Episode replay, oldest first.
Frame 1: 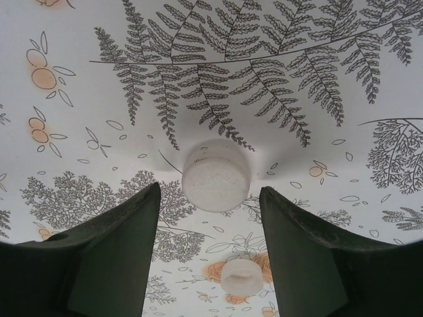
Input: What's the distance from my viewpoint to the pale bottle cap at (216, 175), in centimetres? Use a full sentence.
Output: In camera coordinates, the pale bottle cap at (216, 175) has a depth of 14.2 cm.
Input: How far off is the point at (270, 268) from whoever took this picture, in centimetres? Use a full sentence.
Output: Looking through the camera, the point at (270, 268) is about 20.5 cm away.
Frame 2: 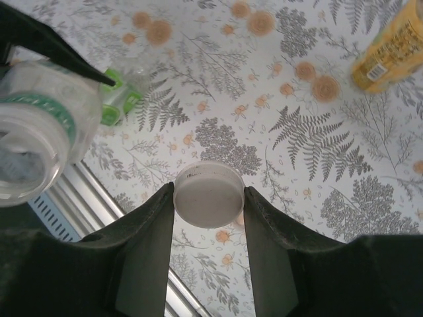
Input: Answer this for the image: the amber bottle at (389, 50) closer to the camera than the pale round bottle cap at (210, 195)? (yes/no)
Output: No
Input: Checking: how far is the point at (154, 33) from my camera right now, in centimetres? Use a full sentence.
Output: The camera sees the point at (154, 33) at a depth of 44.9 cm.
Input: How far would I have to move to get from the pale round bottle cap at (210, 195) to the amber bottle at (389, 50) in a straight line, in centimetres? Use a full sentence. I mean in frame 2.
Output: From the pale round bottle cap at (210, 195) to the amber bottle at (389, 50) it is 26.7 cm.
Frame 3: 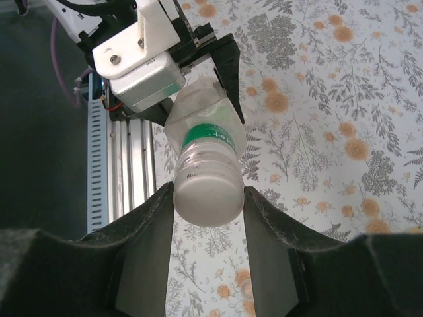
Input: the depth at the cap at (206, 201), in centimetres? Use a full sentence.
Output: The camera is separated from the cap at (206, 201) by 13.8 cm.
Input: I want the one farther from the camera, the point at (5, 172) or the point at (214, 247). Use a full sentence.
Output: Of the point at (5, 172) and the point at (214, 247), the more distant from the viewpoint is the point at (5, 172).
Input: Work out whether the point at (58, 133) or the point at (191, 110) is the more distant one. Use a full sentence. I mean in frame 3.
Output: Measured from the camera, the farther of the point at (58, 133) and the point at (191, 110) is the point at (58, 133).
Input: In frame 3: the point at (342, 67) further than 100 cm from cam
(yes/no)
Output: No
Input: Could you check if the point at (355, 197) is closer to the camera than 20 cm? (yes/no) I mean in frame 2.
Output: No
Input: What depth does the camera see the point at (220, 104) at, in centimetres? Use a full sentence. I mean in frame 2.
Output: The distance from the camera to the point at (220, 104) is 42.2 cm.
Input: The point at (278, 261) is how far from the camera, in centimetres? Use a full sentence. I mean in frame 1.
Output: The range from the camera to the point at (278, 261) is 10.8 cm.
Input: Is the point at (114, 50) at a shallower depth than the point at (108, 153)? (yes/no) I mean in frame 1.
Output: Yes
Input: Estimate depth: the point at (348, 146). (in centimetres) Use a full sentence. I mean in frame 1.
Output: The point at (348, 146) appears at a camera distance of 14.2 cm.
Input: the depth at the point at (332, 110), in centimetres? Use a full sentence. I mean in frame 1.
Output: The distance from the camera to the point at (332, 110) is 13.1 cm.
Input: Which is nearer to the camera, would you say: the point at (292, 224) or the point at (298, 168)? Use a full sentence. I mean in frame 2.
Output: Comparing the point at (292, 224) and the point at (298, 168), the smaller distance from the camera belongs to the point at (292, 224).
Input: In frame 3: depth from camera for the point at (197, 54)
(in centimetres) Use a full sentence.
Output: Looking through the camera, the point at (197, 54) is about 20.4 cm away.
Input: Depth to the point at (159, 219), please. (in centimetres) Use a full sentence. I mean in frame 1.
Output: From where the picture was taken, the point at (159, 219) is about 18.3 cm away.
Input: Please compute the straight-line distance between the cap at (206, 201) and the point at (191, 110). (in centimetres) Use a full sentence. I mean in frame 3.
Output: From the cap at (206, 201) to the point at (191, 110) it is 9.7 cm.
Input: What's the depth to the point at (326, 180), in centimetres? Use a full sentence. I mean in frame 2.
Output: The picture puts the point at (326, 180) at a depth of 38.8 cm.
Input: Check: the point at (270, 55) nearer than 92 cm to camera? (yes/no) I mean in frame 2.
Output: Yes
